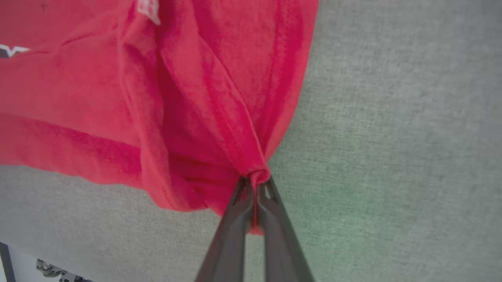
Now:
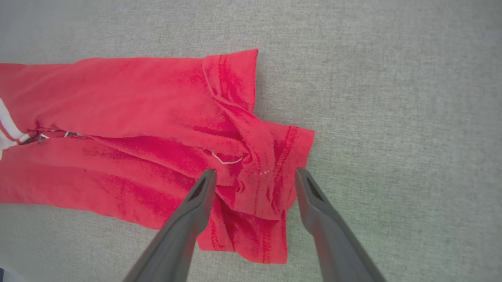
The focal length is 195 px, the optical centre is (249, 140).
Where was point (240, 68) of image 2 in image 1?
out of view
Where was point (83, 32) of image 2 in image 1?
out of view
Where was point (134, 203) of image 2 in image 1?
[72, 157]
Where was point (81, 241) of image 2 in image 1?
[34, 203]
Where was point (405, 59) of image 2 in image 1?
out of view
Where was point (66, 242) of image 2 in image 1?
[19, 204]
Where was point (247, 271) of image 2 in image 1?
hidden
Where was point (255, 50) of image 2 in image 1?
out of view
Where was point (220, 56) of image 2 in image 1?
out of view
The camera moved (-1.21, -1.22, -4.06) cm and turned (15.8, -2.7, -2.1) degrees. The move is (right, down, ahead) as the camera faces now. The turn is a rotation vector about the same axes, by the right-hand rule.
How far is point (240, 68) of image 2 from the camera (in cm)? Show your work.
Same point in image 1: out of view, so can't triangulate
Depth by eye: about 14.0 cm
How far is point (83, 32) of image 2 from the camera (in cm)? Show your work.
Same point in image 1: out of view, so can't triangulate
Depth by eye: about 21.1 cm
